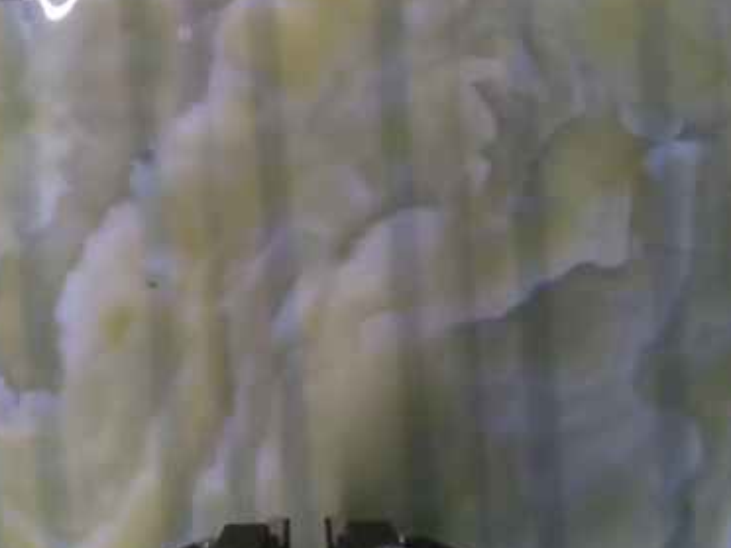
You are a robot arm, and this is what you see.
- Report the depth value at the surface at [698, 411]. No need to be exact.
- 286 mm
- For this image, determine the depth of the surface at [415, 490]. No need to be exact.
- 287 mm
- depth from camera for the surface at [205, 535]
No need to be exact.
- 284 mm
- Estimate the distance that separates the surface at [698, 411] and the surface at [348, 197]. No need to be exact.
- 130 mm
